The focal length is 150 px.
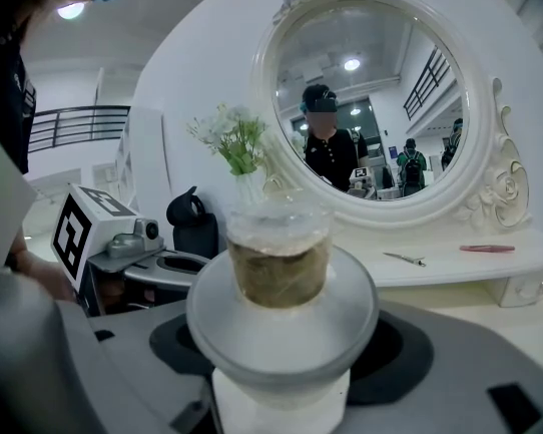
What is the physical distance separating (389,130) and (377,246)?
25.6 centimetres

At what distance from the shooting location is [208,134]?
0.234 meters

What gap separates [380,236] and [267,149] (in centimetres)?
31.5

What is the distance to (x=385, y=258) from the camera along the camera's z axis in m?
0.230

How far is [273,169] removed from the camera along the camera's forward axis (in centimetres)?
35.9

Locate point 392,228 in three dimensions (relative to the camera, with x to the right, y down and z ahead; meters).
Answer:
(0.229, 0.021, 0.236)

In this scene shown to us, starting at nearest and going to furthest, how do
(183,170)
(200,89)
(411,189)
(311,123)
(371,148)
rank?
(411,189) → (371,148) → (311,123) → (200,89) → (183,170)

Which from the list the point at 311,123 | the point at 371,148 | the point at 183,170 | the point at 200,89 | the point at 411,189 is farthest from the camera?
the point at 183,170

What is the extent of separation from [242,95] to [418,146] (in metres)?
0.537

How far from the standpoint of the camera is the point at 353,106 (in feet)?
0.899

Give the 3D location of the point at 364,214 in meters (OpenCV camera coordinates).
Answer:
(0.179, -0.004, 0.261)

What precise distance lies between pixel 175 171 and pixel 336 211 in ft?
3.332

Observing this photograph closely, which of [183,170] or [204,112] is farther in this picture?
[183,170]

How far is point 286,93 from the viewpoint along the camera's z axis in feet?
1.109

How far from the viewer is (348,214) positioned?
279 mm

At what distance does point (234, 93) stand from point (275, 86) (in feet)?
0.680

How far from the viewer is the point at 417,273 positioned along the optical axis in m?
0.158

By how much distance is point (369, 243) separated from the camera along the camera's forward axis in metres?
0.272

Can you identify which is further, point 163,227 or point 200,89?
point 163,227

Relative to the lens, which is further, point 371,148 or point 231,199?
point 231,199

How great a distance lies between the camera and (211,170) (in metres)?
0.651

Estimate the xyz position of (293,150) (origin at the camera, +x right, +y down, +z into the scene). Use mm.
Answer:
(48, -155, 334)

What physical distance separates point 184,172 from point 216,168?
0.346m
